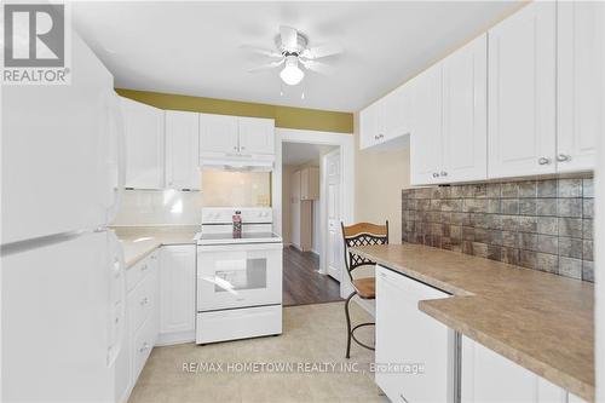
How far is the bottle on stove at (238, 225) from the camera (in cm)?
305.7
